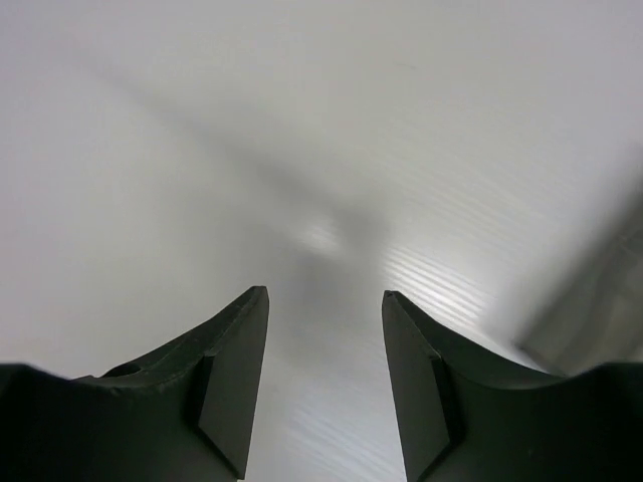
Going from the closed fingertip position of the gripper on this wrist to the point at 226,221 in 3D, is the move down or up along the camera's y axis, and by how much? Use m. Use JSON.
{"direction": "up", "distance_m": 0.039}

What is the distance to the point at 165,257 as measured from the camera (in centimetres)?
27.8

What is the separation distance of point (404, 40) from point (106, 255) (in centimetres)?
25.5

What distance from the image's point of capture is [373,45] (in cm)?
26.6

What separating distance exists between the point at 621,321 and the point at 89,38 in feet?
1.353

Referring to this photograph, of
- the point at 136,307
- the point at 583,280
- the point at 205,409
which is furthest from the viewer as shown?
the point at 136,307

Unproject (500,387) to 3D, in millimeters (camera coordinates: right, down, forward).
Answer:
(27, 22, 60)

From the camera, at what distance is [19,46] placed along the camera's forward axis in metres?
0.281

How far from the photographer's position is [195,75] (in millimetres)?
274

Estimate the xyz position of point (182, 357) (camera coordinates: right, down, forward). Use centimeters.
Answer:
(-3.1, 2.4, 8.4)

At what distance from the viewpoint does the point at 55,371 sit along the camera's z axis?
0.931 feet

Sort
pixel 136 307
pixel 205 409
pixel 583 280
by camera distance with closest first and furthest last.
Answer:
pixel 205 409
pixel 583 280
pixel 136 307

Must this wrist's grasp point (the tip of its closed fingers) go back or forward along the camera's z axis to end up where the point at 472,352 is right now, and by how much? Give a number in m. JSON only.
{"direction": "back", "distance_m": 0.061}

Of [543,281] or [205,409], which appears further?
[543,281]

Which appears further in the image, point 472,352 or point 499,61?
point 499,61

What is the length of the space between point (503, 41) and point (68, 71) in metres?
0.303

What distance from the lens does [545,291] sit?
262 mm

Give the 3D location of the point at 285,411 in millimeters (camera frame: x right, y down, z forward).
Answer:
(-30, 115, 275)

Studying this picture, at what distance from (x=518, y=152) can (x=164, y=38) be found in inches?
10.08

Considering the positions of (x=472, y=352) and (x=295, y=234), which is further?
(x=295, y=234)

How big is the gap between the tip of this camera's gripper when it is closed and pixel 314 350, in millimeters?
134

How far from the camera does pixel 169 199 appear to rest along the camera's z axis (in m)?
0.277

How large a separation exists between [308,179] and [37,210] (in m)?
0.198

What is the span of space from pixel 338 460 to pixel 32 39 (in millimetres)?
369

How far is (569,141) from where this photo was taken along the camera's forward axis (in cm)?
25.9

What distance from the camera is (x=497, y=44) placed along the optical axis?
0.260 m

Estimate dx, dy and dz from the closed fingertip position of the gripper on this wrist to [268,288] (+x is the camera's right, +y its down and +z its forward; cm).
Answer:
(-3.9, 0.8, 12.5)
